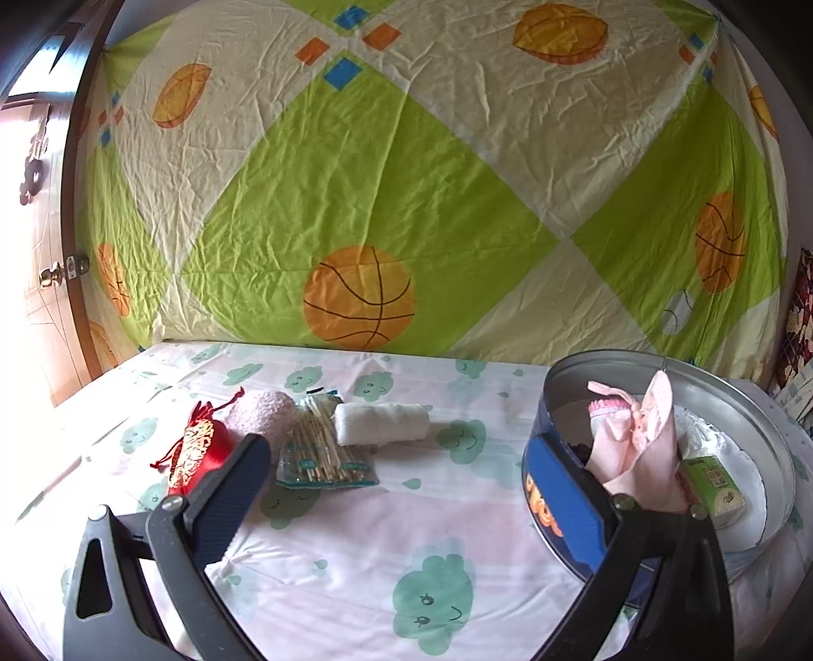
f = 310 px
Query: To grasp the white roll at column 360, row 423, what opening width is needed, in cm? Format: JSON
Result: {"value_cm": 3.3}
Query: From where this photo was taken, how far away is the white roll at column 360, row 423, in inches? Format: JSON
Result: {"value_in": 9.4}
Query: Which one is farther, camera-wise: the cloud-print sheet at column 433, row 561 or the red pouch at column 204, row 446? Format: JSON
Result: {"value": "red pouch"}
